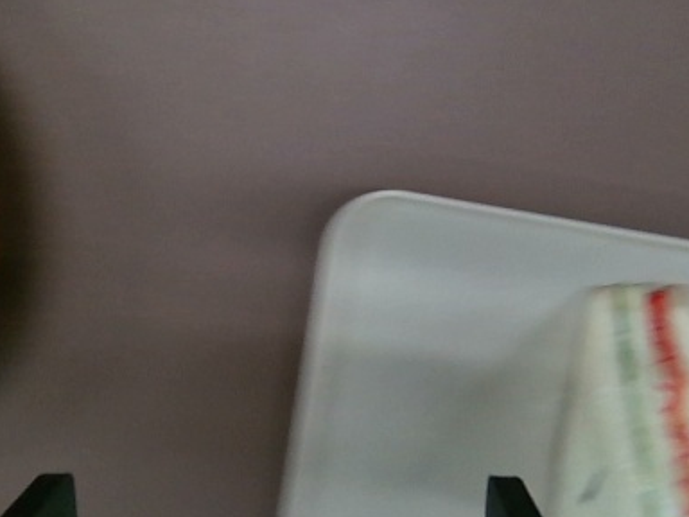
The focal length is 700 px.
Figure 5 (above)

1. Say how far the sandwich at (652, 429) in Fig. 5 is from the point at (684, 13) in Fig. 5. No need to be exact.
20 centimetres
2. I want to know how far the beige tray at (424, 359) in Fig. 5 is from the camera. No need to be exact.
37 centimetres
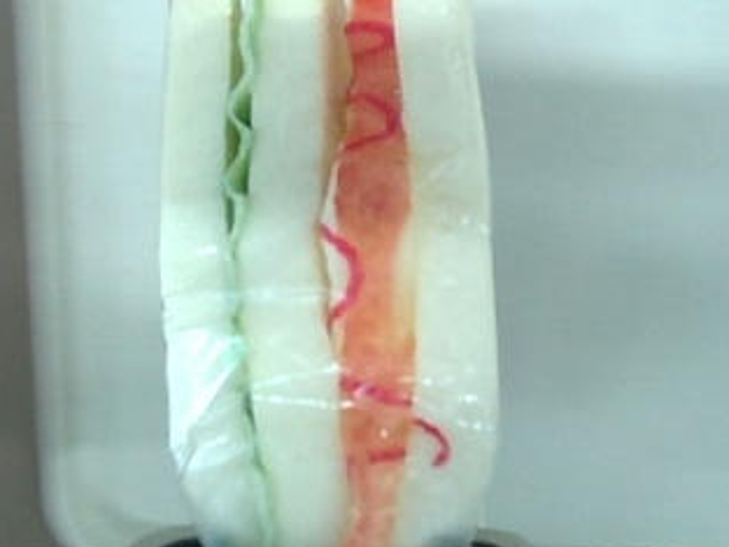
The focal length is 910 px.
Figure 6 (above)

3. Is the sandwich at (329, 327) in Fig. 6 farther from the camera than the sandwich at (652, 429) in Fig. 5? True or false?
false
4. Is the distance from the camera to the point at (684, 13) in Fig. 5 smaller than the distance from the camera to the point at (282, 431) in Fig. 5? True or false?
true
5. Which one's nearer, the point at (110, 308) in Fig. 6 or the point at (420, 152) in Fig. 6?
the point at (420, 152) in Fig. 6
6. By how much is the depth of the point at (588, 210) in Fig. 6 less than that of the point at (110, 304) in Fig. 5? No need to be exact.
10 centimetres
